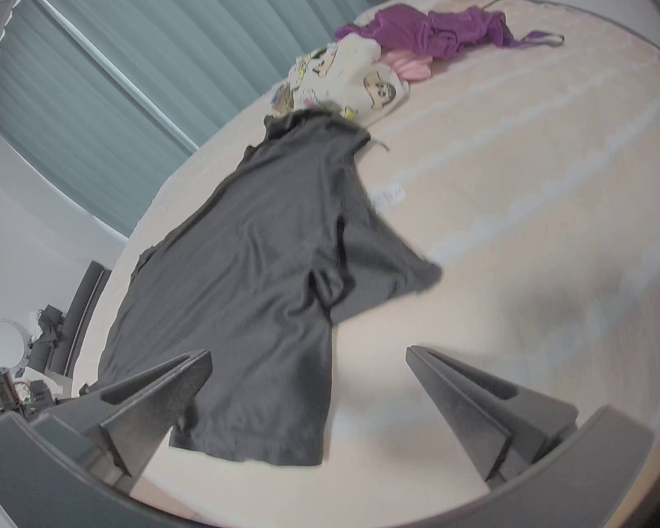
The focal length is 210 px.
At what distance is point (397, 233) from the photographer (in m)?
0.14

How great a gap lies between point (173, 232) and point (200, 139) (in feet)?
4.66

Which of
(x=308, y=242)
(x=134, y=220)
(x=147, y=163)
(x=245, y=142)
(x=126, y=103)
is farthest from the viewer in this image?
(x=134, y=220)

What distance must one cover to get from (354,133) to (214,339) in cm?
25.3

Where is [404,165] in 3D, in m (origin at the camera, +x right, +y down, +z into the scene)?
(0.066, -0.083, 0.172)

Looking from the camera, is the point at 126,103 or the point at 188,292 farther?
the point at 126,103

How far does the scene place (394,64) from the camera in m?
0.22

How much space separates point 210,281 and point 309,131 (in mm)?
233

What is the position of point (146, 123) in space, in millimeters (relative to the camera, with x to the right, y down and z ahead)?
(-1355, -1045, 1038)

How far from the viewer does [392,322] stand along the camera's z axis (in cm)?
11.8

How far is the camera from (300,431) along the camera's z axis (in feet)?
0.34

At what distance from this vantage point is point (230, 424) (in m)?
0.12

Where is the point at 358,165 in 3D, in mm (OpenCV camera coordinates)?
(31, -97, 201)

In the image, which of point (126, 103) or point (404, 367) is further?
point (126, 103)

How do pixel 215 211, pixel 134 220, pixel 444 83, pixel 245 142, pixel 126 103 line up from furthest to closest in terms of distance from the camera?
pixel 134 220 → pixel 126 103 → pixel 245 142 → pixel 215 211 → pixel 444 83

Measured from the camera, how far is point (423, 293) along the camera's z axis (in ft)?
0.39

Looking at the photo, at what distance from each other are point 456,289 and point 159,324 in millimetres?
336

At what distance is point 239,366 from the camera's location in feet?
0.48

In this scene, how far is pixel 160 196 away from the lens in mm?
927

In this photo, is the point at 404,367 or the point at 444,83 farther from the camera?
the point at 444,83

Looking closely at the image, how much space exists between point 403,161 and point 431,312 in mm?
132

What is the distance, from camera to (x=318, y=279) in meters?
0.15

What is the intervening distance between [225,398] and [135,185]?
226.7 cm
